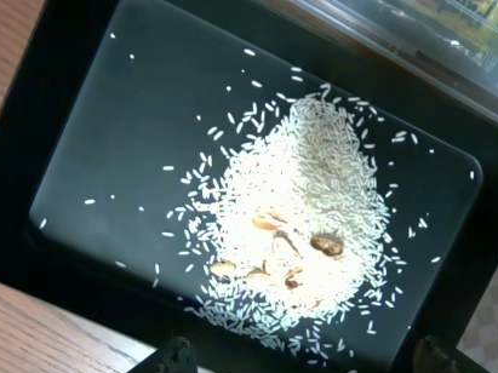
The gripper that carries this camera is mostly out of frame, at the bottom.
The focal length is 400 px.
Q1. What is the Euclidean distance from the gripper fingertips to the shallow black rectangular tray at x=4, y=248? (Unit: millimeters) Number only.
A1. 211

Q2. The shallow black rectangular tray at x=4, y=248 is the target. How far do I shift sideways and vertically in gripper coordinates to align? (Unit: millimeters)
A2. 169 to the left, then 40 down

